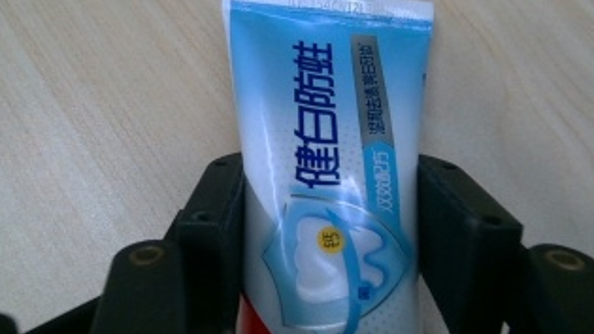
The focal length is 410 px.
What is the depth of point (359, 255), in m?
0.08
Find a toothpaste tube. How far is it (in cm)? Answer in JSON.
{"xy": [330, 48], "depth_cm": 9.1}
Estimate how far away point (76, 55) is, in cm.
12.3
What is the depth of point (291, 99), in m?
0.09
